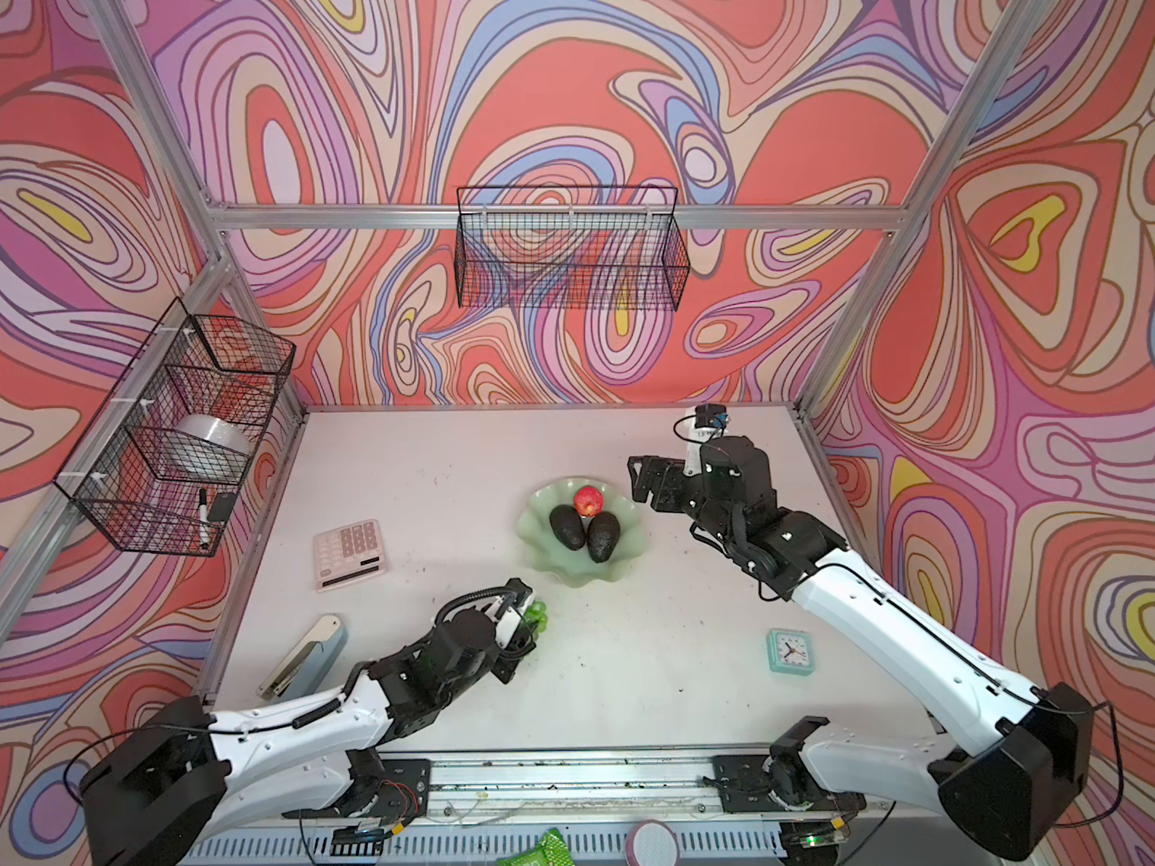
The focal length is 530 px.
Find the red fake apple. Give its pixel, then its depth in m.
(589, 501), 0.983 m
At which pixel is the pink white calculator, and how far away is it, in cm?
(358, 553), 96.9 cm
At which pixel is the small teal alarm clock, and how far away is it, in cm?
(790, 651), 85.7 cm
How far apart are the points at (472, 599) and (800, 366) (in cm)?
99.9
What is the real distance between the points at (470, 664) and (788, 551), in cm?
38.1
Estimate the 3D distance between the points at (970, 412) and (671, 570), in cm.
52.1
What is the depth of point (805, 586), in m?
0.51
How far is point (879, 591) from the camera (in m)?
0.49
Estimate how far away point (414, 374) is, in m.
1.21
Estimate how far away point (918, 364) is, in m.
0.91
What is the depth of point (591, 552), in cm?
96.7
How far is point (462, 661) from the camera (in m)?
0.62
